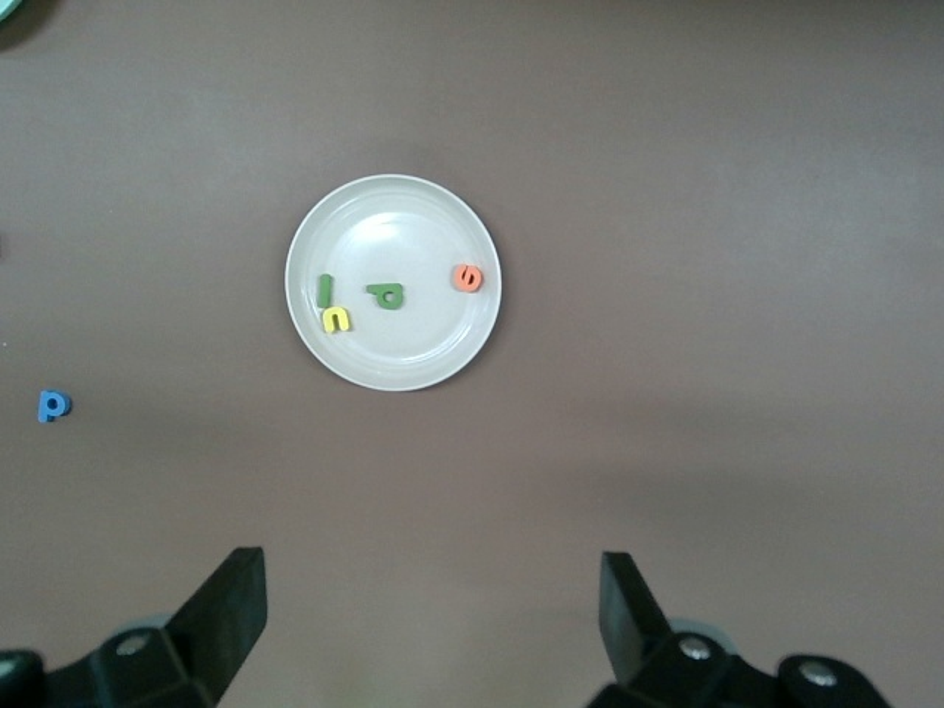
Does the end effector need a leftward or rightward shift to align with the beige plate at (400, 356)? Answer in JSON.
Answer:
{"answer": "left"}
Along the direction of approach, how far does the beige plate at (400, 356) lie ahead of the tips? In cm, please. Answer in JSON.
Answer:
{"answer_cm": 39.7}
